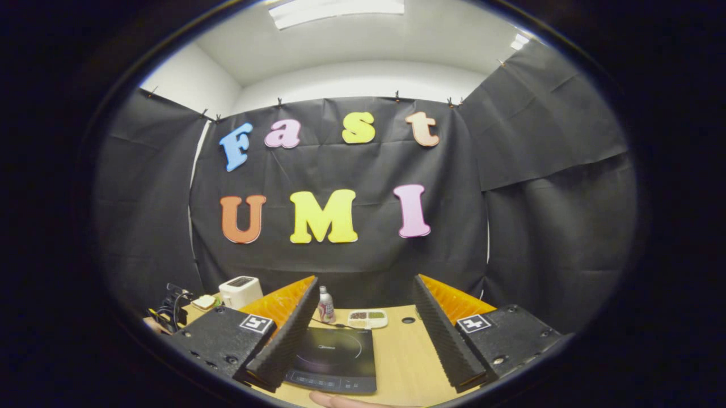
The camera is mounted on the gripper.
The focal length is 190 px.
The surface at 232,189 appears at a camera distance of 937 mm.
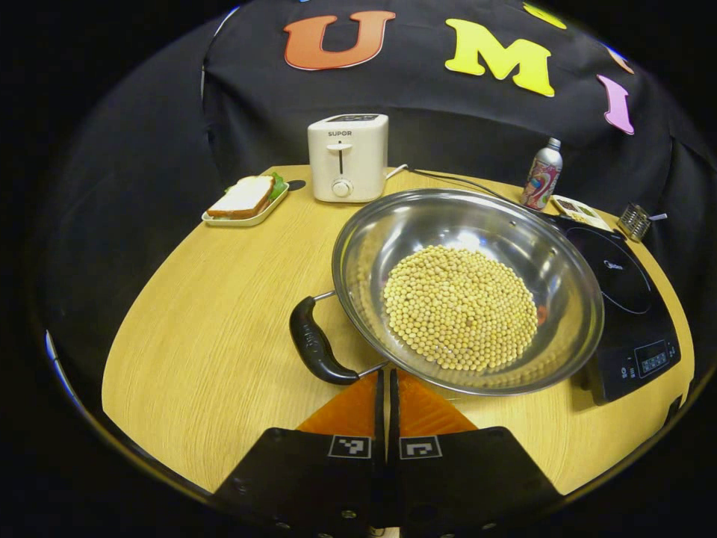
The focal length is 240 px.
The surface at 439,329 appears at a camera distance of 199 mm.
